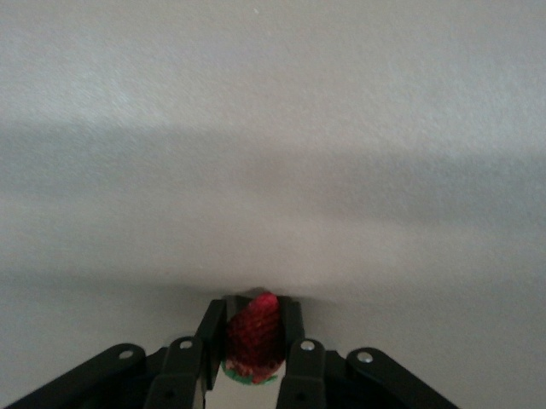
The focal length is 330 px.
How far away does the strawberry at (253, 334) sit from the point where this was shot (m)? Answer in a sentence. From where the picture was taken, the strawberry at (253, 334) is about 0.136 m away.
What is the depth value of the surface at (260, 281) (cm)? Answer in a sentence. Seen from the camera, the surface at (260, 281) lies at a depth of 15.6 cm.
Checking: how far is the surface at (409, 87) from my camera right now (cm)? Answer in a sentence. The range from the camera to the surface at (409, 87) is 13.6 cm.
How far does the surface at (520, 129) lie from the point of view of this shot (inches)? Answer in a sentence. The depth of the surface at (520, 129) is 5.4 in.
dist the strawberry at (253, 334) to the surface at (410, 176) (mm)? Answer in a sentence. Measured point to point, the strawberry at (253, 334) and the surface at (410, 176) are 94 mm apart.
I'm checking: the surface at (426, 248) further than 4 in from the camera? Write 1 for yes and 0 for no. 1
